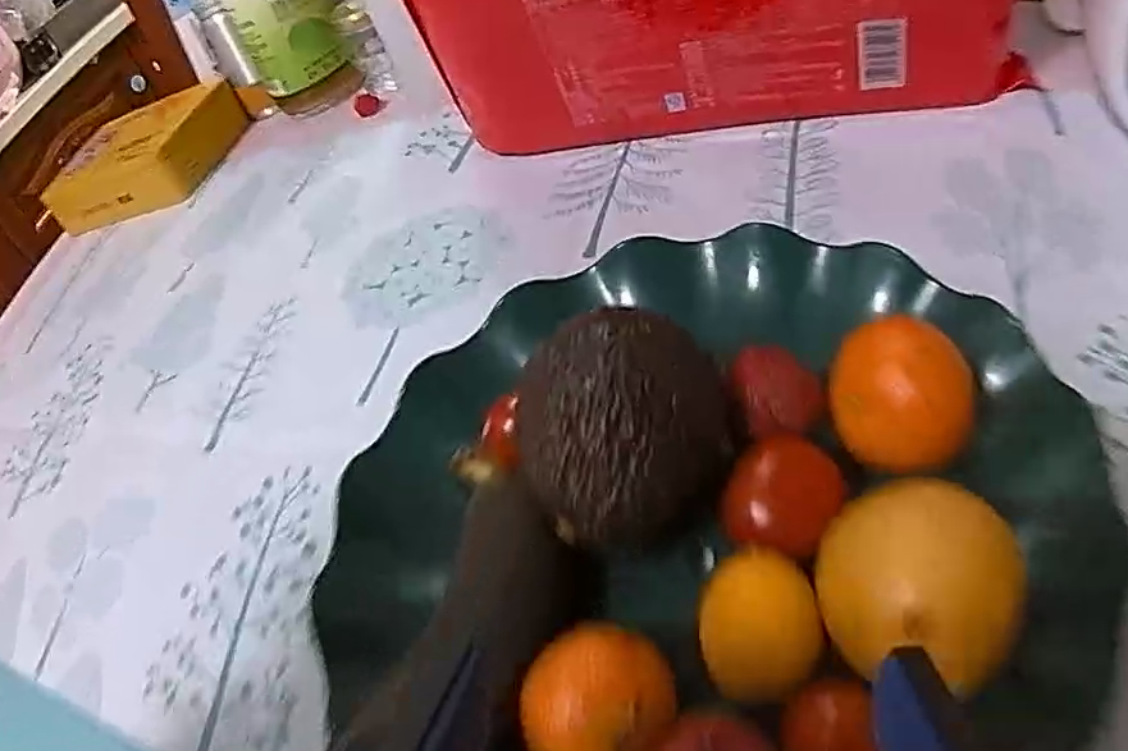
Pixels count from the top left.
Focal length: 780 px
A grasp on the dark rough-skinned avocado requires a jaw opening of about 2.5 inches.
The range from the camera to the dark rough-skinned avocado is 8.1 inches.
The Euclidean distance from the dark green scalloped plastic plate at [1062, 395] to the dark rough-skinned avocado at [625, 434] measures 5.1 inches.
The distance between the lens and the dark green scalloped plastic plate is 8.5 inches.
